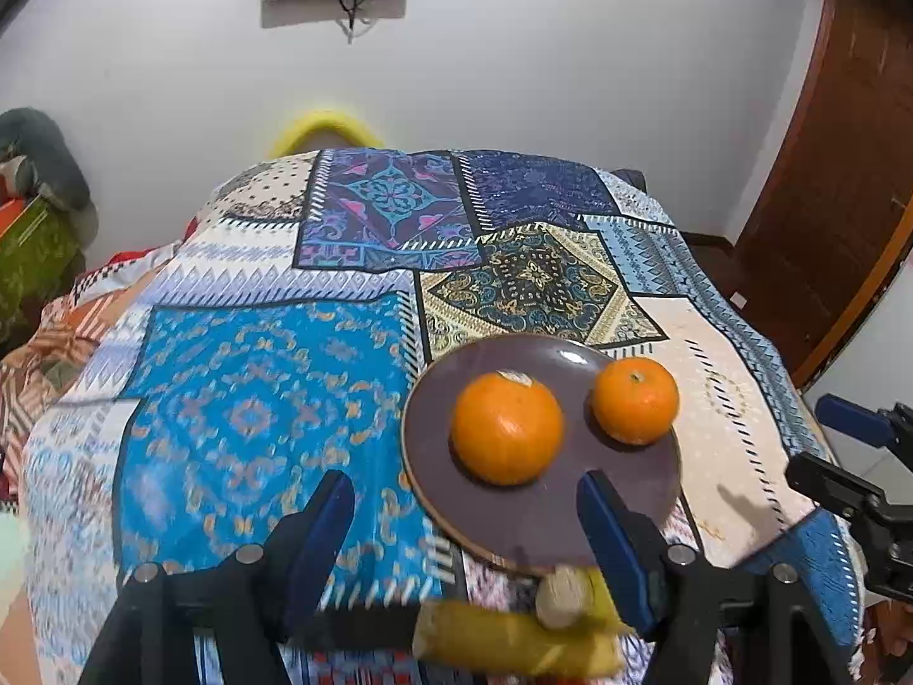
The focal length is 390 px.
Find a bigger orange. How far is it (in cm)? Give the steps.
Location: (506, 427)
Edges: (450, 419), (562, 444)
Apparent size = sqrt((562 - 450)**2 + (444 - 419)**2) = 115 px
Real size ~ 6.7 cm
Depth = focal length * real size / apparent size = 390 * 6.7 / 115 = 22.7 cm
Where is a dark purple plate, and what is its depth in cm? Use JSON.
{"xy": [529, 518], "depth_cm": 22.4}
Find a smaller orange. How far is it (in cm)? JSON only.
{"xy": [635, 400], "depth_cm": 24.3}
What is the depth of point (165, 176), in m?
0.846
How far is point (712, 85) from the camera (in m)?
1.047
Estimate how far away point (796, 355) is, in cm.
136.4
